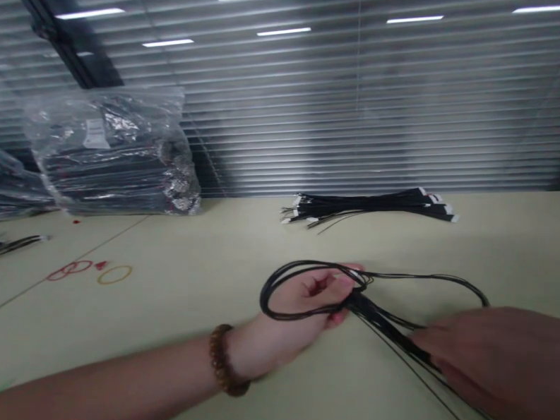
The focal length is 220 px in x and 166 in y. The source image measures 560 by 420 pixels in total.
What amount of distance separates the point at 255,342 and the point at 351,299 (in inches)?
3.76

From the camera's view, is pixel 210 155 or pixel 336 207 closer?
pixel 336 207

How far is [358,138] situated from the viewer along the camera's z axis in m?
0.49

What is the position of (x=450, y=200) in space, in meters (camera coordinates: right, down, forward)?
(0.381, -0.030, 0.454)

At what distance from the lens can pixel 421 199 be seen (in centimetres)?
46.2

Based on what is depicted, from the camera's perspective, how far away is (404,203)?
448 millimetres

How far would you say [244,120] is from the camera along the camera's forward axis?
1.708 ft

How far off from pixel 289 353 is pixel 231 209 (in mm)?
410

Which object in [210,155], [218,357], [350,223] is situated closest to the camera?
[218,357]

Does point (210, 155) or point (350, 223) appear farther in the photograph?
point (210, 155)

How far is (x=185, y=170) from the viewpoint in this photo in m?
0.52

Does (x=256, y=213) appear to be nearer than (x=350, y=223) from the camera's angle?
No

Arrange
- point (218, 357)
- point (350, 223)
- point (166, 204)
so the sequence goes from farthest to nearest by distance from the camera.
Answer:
1. point (166, 204)
2. point (350, 223)
3. point (218, 357)

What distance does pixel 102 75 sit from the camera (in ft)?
1.61

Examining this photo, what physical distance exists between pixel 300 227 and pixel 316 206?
0.09m

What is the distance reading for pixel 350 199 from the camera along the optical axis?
0.50 metres

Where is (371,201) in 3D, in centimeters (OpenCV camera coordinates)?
(20.6, -2.4, 47.8)

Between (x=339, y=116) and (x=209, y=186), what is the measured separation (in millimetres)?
414

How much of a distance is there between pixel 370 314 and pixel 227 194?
56.9 centimetres

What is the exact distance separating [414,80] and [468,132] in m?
0.18

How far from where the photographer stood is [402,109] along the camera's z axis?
1.416 ft

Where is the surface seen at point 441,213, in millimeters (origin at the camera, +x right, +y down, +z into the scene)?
(313, 10, 395)

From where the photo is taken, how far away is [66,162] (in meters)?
0.54
